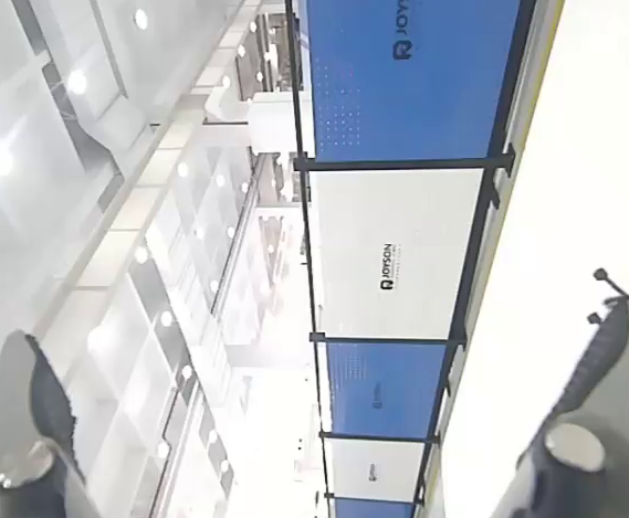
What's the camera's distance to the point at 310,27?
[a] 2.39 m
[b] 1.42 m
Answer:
[a] 2.39 m
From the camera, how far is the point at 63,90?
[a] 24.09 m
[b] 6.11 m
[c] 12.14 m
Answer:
[b] 6.11 m
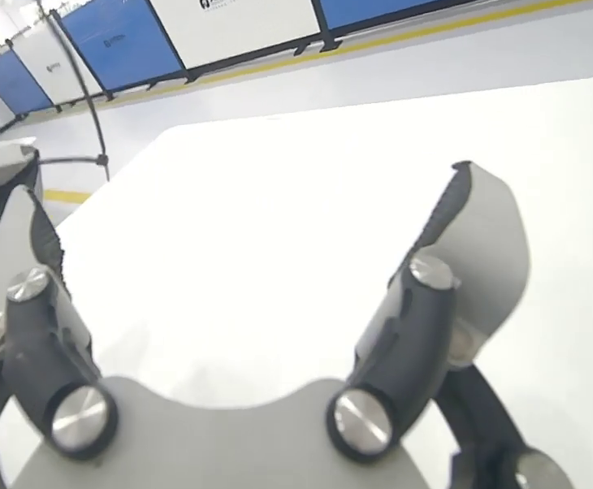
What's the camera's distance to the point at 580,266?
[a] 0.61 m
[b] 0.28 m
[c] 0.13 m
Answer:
[b] 0.28 m
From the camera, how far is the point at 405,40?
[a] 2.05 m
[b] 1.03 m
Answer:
[a] 2.05 m
